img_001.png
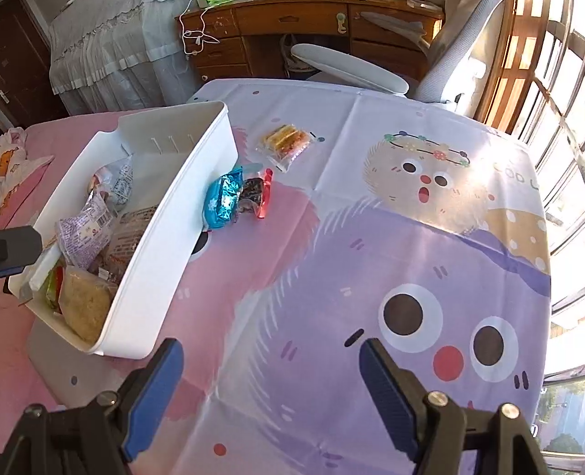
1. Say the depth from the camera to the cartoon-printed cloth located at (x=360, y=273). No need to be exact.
11 inches
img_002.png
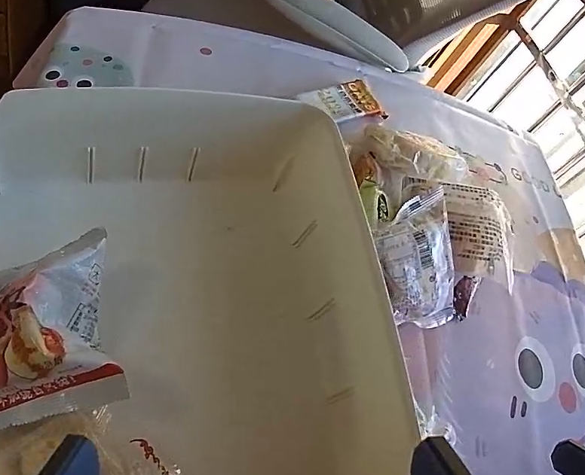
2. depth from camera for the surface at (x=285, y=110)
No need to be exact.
12 inches
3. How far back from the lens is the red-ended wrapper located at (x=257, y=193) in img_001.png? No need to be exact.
12 inches
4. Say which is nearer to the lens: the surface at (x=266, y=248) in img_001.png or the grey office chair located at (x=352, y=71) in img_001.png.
the surface at (x=266, y=248) in img_001.png
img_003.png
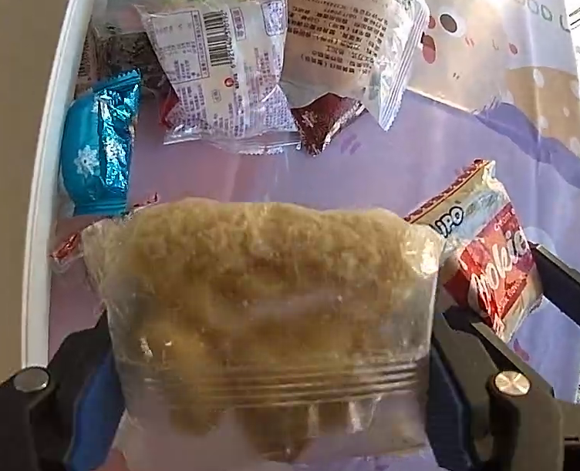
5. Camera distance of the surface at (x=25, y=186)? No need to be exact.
9 inches
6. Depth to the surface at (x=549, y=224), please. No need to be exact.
14 inches
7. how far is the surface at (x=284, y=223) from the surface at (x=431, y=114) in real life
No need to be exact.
11 inches
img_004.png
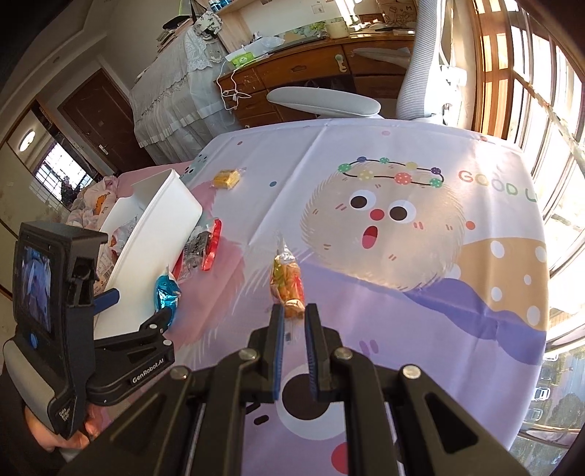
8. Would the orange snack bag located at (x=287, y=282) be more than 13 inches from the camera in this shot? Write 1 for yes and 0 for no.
0
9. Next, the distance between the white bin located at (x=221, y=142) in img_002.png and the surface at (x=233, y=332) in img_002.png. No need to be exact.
5 inches
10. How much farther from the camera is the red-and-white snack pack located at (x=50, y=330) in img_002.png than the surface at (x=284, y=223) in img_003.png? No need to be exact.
4 inches
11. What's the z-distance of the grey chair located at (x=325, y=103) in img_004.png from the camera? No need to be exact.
13 inches
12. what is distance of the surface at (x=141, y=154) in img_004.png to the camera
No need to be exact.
101 inches
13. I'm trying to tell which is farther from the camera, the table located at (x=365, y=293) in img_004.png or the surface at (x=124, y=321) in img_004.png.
the surface at (x=124, y=321) in img_004.png
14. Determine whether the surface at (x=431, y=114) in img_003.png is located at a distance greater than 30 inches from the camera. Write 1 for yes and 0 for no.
0
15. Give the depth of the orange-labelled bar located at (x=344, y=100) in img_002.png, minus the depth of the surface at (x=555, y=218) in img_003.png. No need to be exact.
4 inches
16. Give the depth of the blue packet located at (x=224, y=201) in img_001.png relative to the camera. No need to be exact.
12 inches
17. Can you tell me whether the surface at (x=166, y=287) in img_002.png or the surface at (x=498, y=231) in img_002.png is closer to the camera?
the surface at (x=166, y=287) in img_002.png
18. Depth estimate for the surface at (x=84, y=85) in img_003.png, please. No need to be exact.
10 inches
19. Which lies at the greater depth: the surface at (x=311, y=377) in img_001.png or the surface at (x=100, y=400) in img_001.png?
the surface at (x=311, y=377) in img_001.png
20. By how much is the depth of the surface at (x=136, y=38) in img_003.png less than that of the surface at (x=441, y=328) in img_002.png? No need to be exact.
5 inches
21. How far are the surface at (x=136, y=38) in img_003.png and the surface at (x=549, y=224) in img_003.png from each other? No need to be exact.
14 inches
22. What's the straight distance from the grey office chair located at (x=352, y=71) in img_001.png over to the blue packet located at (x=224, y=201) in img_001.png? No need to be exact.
14 inches
